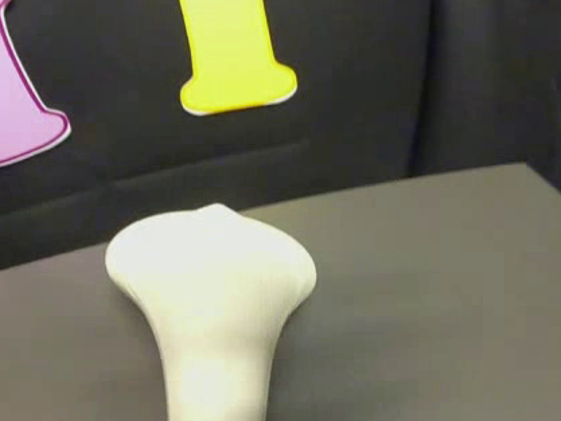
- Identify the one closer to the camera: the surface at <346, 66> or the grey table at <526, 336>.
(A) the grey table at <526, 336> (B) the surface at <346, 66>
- (A) the grey table at <526, 336>
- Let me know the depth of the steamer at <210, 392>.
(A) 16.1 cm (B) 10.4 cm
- (A) 16.1 cm
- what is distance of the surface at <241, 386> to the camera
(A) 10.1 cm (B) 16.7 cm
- (B) 16.7 cm
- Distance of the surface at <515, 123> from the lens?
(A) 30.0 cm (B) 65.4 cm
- (B) 65.4 cm
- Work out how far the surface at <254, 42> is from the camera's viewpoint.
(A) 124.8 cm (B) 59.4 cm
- (B) 59.4 cm
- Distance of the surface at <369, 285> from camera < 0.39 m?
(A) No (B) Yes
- (B) Yes
